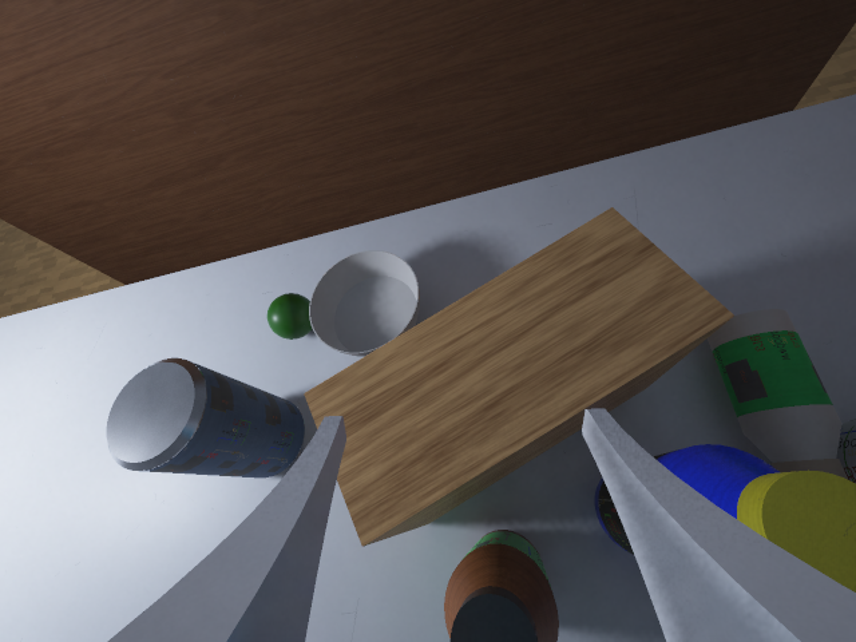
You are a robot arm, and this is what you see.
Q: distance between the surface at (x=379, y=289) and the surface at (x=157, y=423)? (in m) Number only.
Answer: 0.198
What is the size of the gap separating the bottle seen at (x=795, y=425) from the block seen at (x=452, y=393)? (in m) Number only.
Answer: 0.042
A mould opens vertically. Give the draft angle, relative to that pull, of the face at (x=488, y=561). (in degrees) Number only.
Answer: 23
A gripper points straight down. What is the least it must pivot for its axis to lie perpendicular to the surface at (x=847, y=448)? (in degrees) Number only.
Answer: 90
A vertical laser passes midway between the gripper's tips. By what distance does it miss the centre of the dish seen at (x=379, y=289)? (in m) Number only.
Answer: 0.165
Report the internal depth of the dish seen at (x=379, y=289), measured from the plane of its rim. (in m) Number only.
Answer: 0.031
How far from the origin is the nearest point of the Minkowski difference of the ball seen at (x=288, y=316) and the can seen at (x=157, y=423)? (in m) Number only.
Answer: 0.051
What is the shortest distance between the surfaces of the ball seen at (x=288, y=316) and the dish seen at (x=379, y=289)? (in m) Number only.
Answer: 0.009
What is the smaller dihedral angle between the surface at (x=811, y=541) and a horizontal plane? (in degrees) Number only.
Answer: 0
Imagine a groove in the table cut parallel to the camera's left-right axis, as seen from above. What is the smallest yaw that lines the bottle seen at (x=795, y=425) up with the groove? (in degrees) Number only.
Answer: 88
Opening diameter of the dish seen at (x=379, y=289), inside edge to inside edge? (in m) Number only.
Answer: 0.096
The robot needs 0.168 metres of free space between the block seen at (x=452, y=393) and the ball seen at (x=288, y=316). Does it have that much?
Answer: no
